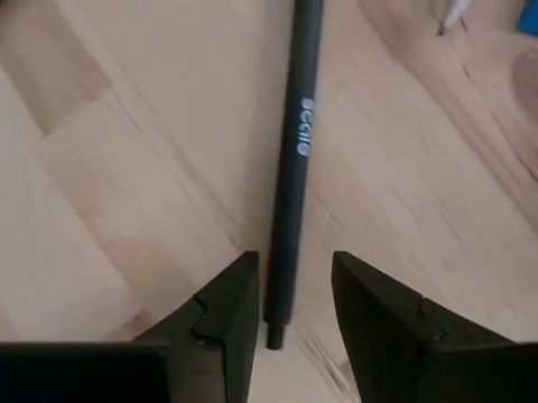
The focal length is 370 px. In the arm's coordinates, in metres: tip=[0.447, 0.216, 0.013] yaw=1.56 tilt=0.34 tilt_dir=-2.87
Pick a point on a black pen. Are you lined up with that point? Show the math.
Black pen: at (294, 147)
Spot straight below the gripper: (302, 255)
Offset right in the image ≈ -0.003 m
Offset up in the image ≈ 0.037 m
Image right, in the arm's axes = (cos(yaw), sin(yaw)) = (cos(1.56), sin(1.56)) = (0.011, 1.000)
Image up, in the arm's axes = (-sin(yaw), cos(yaw)) = (-1.000, 0.011)
Move = offset right × image right + offset up × image up = -0.003 × (0.011, 1.000) + 0.037 × (-1.000, 0.011) = (-0.037, -0.003) m
Target = tip + move = (0.447, 0.216) + (-0.037, -0.003) = (0.410, 0.213) m
Length of the move = √((-0.037)² + (-0.003)²) = 0.037 m
Lined up (within 0.02 m)? 0.037 ≥ 0.02, so no
